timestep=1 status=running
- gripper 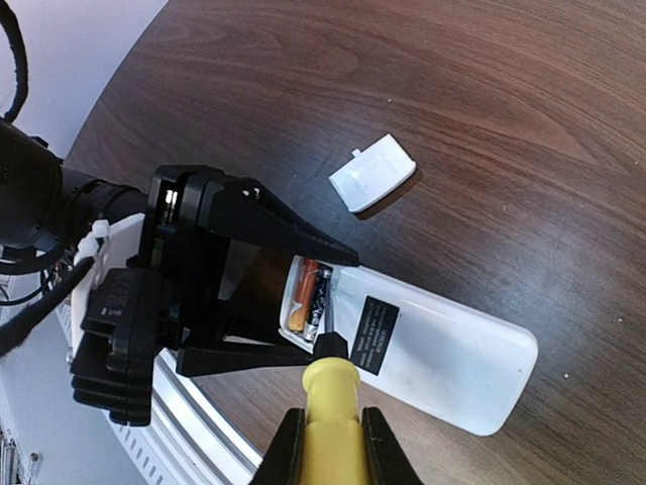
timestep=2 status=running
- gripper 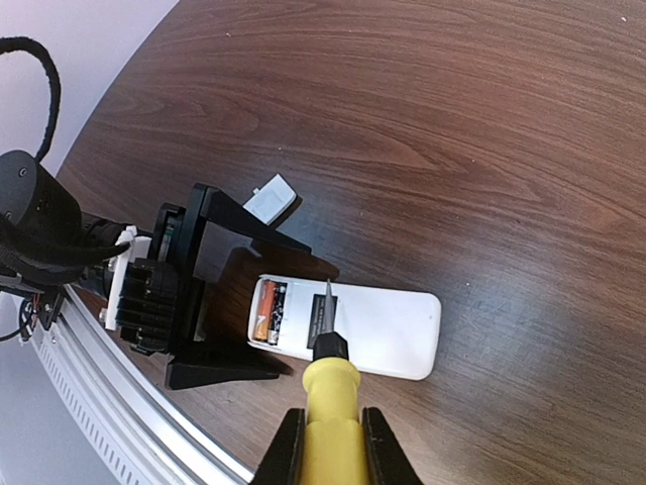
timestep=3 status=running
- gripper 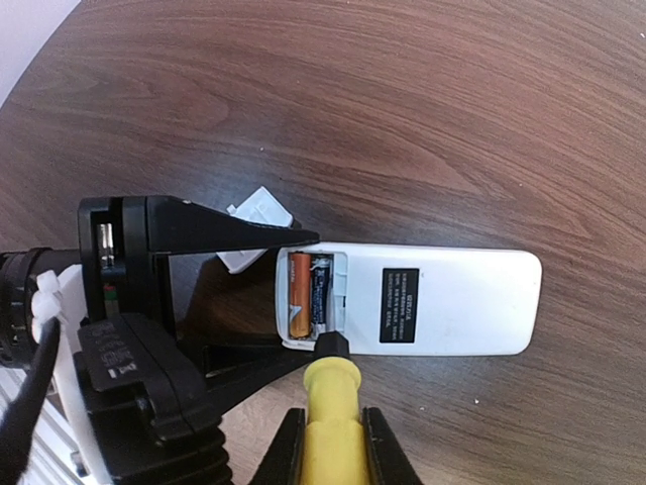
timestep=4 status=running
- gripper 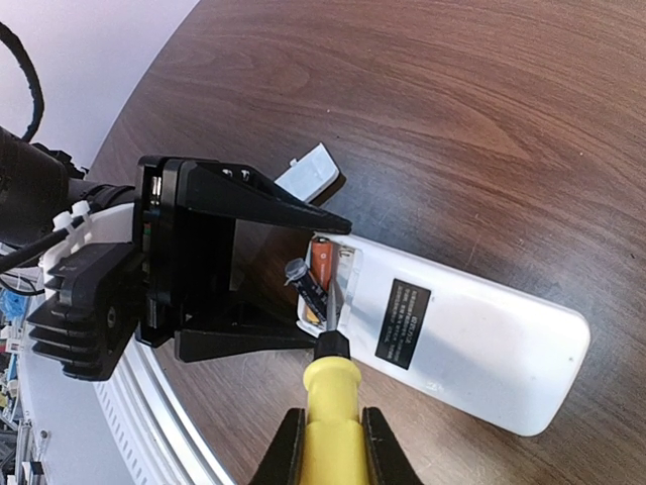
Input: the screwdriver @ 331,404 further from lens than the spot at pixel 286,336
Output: No.
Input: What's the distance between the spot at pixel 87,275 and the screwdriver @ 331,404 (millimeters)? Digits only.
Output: 79
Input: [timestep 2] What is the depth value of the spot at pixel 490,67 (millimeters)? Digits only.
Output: 259
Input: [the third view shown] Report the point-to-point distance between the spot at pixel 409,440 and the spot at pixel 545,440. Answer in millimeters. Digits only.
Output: 83
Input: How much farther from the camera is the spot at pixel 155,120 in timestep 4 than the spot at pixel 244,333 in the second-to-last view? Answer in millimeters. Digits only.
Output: 213
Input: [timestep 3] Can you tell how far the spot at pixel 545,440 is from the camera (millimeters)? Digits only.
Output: 147
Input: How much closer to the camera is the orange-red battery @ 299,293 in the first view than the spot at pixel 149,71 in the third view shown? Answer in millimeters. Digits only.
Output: 83
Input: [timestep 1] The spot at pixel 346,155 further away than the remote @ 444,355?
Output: Yes.
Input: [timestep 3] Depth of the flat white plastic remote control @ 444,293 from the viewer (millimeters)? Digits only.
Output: 151
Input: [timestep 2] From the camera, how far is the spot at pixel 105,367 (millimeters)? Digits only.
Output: 298
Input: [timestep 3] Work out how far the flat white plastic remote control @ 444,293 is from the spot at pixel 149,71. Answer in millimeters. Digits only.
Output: 308
